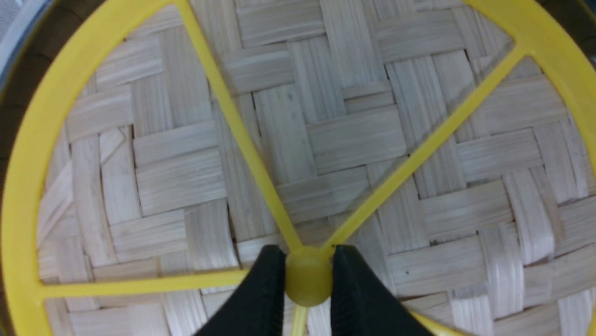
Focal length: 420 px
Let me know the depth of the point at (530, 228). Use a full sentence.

The point at (530, 228) appears at a camera distance of 0.125m.

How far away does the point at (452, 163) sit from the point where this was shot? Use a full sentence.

Measured from the camera, the point at (452, 163) is 0.127m away.

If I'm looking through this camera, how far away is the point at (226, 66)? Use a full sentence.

The distance from the camera to the point at (226, 66) is 0.132m.

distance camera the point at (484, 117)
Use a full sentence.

The camera is separated from the point at (484, 117) by 0.129m.

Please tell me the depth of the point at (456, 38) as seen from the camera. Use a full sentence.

The point at (456, 38) sits 0.131m from the camera.

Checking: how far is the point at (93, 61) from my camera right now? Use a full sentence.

The camera is separated from the point at (93, 61) by 0.138m.

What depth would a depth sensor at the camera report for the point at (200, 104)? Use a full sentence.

The photo places the point at (200, 104) at a depth of 0.131m.

